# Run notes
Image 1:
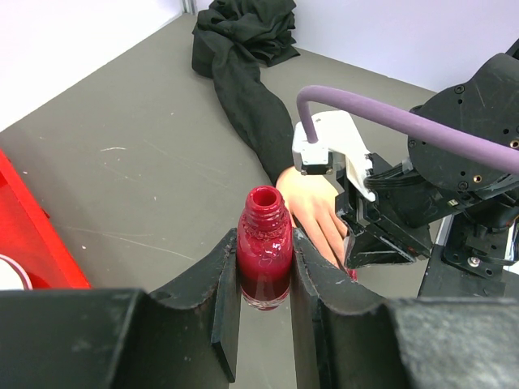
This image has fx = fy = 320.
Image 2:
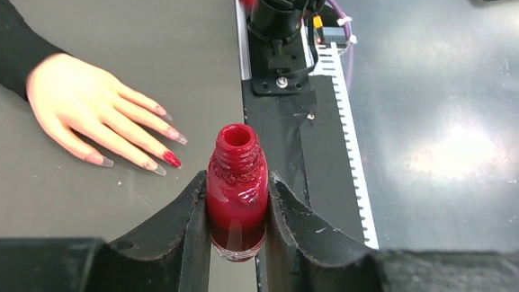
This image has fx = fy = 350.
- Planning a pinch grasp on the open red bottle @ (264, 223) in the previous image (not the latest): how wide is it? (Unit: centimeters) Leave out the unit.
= 1.9
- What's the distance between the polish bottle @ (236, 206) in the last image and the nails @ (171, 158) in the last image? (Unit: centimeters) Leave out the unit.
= 26.8
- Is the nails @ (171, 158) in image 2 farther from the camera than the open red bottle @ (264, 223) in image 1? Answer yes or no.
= Yes.
